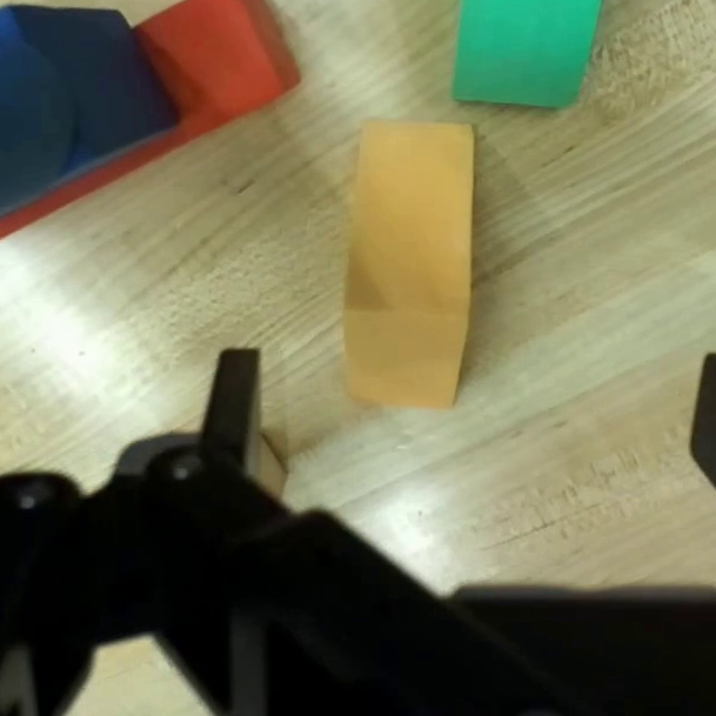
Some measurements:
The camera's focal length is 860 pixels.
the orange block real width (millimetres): 38
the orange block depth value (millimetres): 260
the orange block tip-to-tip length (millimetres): 95
